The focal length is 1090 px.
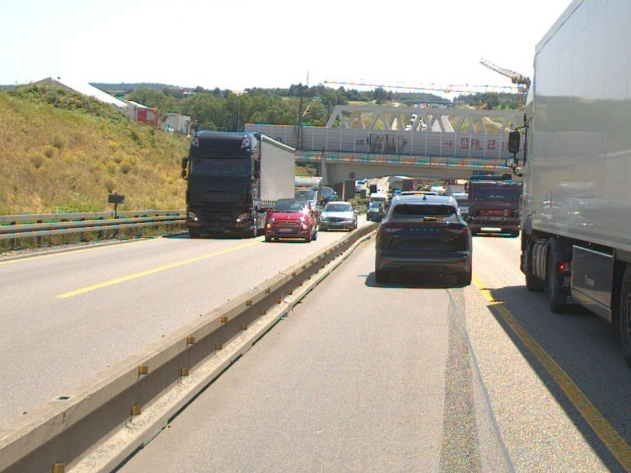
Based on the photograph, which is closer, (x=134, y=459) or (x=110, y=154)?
(x=134, y=459)

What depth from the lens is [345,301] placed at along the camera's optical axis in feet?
55.0

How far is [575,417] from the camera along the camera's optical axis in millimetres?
7821

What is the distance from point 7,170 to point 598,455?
41565 millimetres

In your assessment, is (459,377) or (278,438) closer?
(278,438)

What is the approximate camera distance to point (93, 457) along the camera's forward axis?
5975 mm

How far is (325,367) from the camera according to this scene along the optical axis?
10.2 metres

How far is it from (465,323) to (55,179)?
38.4 meters

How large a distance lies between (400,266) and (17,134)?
128 feet

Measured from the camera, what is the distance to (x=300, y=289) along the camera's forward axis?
1698cm

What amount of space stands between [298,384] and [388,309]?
21.3 feet

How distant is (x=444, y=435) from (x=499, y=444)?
431 mm

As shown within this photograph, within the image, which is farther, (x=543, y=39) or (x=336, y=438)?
(x=543, y=39)

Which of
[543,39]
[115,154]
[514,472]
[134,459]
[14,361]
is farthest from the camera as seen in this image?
[115,154]

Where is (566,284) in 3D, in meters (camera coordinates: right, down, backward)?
(3.37, 0.61, -14.46)

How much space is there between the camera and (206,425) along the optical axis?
7543 mm

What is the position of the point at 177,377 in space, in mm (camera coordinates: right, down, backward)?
(-989, 970, -8105)

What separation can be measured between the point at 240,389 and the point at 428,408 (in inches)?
65.5

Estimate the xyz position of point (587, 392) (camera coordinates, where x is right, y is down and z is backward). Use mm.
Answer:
(2243, 1227, -8915)

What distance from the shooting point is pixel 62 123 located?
6606 cm

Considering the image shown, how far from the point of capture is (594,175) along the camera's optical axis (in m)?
12.0

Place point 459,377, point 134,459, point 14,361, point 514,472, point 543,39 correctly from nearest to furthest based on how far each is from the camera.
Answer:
point 514,472, point 134,459, point 459,377, point 14,361, point 543,39

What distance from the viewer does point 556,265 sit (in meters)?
15.5
